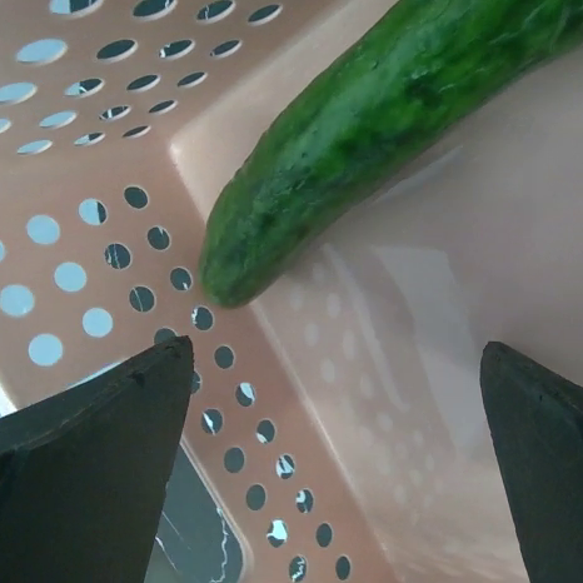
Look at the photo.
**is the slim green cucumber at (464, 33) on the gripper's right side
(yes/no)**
Yes.

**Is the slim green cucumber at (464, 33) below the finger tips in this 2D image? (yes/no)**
No.

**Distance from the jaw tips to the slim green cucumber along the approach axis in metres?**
0.012 metres.

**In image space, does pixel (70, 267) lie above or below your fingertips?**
Above.

